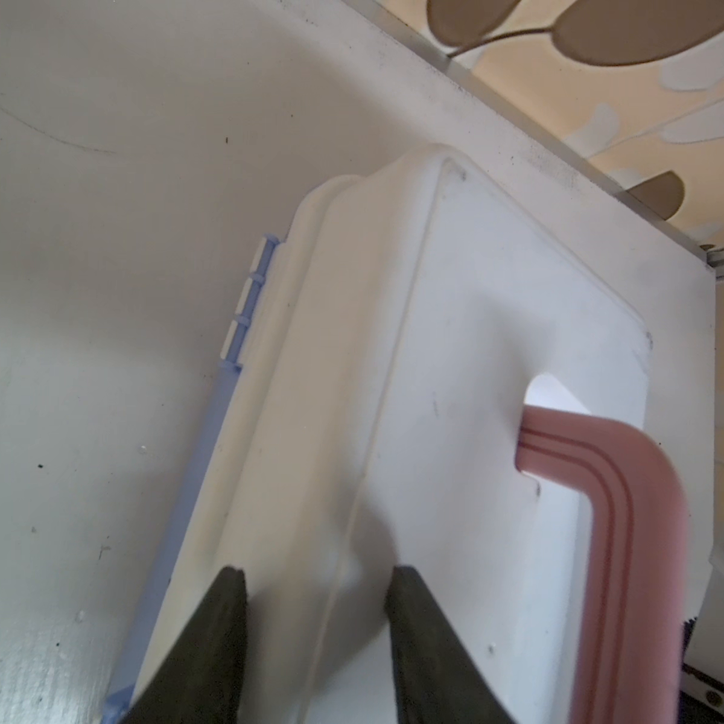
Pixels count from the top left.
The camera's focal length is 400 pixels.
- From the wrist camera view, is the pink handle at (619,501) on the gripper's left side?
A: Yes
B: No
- B
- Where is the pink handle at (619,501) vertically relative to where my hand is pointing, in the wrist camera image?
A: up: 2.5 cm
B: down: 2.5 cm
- A
